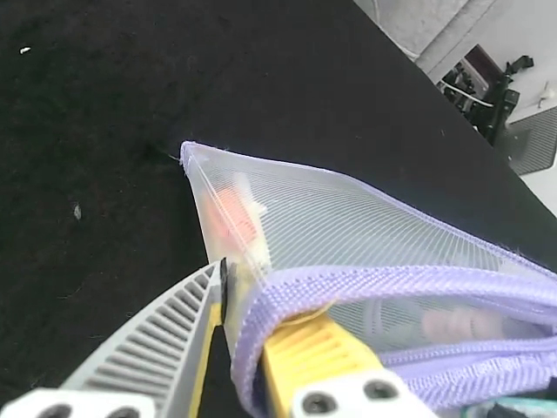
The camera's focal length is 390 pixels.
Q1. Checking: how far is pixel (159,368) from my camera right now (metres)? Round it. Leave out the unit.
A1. 0.09

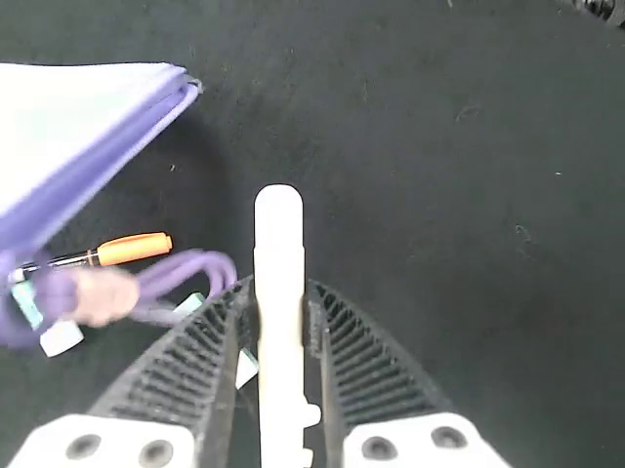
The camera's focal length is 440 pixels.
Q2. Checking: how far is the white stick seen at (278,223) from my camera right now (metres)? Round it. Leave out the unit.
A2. 0.13

